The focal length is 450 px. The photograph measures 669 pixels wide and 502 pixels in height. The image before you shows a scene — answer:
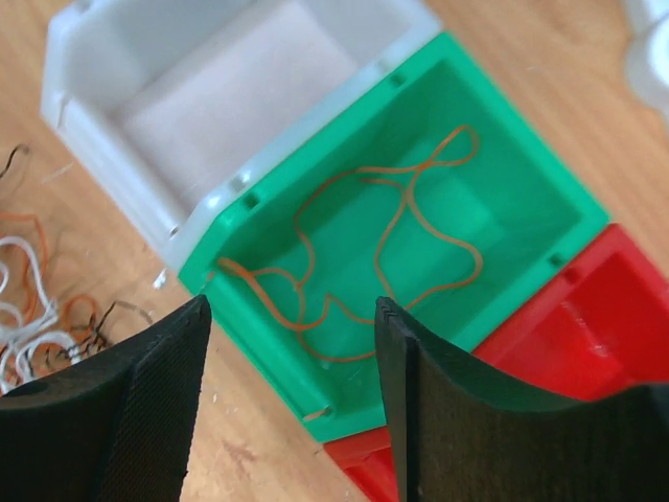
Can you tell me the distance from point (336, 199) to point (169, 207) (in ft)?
0.327

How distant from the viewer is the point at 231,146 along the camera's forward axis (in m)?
0.279

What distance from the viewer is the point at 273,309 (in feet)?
0.827

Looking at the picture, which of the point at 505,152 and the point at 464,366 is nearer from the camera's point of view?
the point at 464,366

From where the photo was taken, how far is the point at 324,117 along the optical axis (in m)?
0.207

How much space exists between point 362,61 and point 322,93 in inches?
1.24

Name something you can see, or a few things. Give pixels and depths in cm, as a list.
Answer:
- red bin (625, 324): 25.1 cm
- green bin (526, 167): 22.3 cm
- white bin (217, 94): 28.1 cm

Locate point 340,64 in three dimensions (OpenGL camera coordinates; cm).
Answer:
(0.4, 12.0, -28.8)

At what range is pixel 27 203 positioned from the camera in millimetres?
268

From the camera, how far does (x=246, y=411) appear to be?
10.64 inches

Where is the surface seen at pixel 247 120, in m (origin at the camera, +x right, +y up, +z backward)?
(-0.055, 0.082, -0.281)

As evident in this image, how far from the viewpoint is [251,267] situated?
0.266m

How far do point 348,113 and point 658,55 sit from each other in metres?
0.213

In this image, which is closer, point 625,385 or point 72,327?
point 72,327

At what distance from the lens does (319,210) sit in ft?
0.913

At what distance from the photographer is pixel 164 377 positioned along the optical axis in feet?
0.320

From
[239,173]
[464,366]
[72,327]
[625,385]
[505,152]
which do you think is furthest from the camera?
[625,385]
